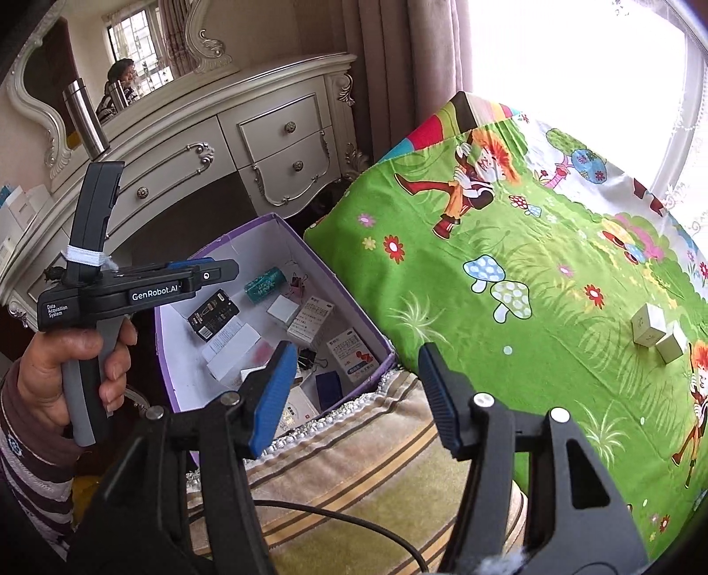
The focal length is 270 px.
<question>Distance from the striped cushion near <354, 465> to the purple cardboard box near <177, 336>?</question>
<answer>~0.348 m</answer>
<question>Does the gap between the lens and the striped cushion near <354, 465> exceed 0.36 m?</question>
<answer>no</answer>
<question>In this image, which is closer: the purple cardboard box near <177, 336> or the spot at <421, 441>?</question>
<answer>the spot at <421, 441></answer>
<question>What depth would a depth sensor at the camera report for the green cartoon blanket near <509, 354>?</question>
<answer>~0.239 m</answer>
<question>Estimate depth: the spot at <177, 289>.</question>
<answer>~0.147 m</answer>
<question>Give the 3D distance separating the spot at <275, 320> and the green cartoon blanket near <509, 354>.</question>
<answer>~0.312 m</answer>
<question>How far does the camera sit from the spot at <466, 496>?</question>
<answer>~0.041 m</answer>
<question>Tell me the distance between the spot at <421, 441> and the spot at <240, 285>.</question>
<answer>~0.402 m</answer>
